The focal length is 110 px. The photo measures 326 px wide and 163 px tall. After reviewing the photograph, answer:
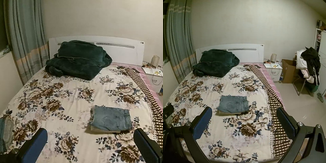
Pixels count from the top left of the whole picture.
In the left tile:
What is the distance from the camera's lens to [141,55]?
1.900 metres

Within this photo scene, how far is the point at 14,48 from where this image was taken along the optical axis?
4.590 ft

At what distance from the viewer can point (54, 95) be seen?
4.128 feet

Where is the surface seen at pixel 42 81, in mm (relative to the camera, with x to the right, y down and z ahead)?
(-586, -5, 1527)

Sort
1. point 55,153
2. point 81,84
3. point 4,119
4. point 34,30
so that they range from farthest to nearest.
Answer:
1. point 34,30
2. point 81,84
3. point 4,119
4. point 55,153

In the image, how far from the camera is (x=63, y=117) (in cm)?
98.4

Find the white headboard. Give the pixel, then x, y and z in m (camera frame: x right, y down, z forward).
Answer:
(123, 48), at (0.827, -0.685, 1.929)

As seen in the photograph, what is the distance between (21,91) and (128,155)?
5.030 feet

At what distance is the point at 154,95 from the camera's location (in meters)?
1.152

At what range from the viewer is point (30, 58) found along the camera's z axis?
5.991 ft

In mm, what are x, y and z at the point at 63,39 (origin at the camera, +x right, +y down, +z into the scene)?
(-394, -933, 2148)

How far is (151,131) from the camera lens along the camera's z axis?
0.736 metres

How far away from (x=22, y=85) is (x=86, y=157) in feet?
5.615

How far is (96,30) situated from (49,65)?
45.30 inches

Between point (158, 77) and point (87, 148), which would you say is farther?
point (158, 77)

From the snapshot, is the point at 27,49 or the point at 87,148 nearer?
the point at 87,148

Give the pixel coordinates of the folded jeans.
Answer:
(110, 119)

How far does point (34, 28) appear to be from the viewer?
1.742m

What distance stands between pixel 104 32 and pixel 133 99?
57.34 inches

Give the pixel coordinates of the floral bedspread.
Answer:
(72, 153)

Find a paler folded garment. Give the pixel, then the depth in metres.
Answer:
(102, 128), 0.770 metres
